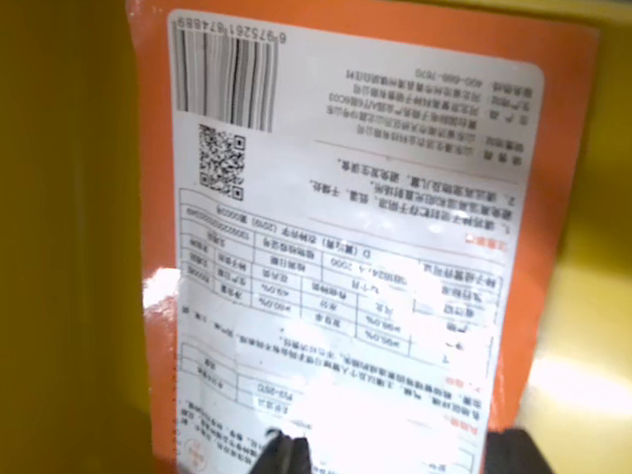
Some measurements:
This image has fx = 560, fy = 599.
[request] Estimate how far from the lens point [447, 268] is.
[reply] about 13.0 centimetres
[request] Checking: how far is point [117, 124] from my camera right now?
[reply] about 16.8 centimetres
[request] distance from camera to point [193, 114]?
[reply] about 14.9 centimetres
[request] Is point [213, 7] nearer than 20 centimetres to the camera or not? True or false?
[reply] true
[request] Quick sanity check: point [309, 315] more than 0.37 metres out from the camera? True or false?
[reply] false
